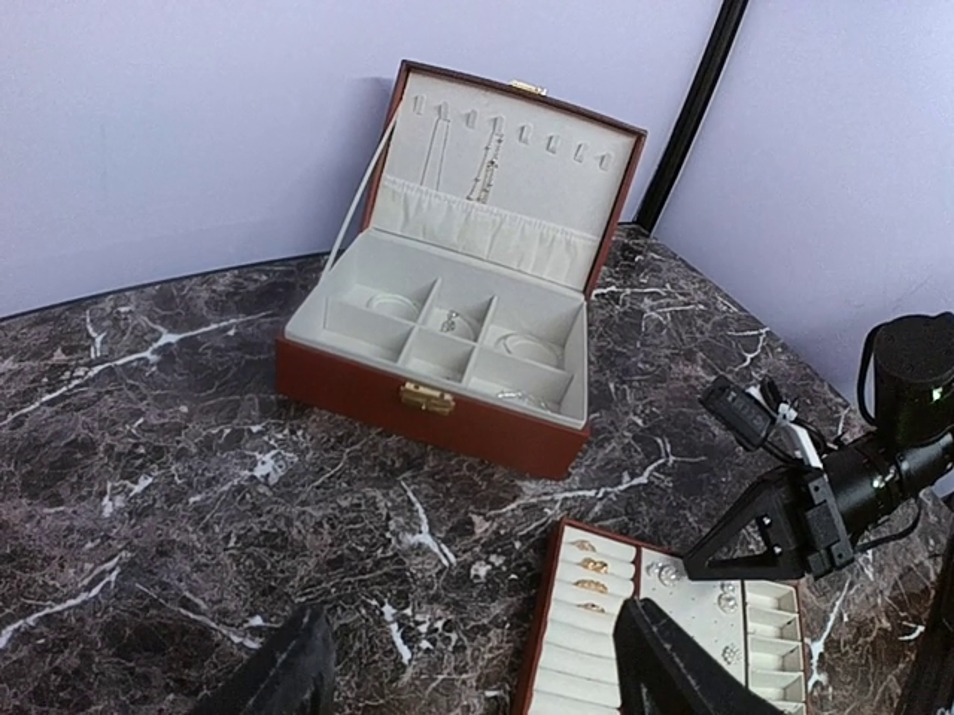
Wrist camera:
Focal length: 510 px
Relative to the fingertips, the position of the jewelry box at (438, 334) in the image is higher.
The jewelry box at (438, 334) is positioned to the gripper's left.
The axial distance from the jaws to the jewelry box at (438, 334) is 33 cm.
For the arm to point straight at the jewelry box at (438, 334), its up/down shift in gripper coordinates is 6 cm down.
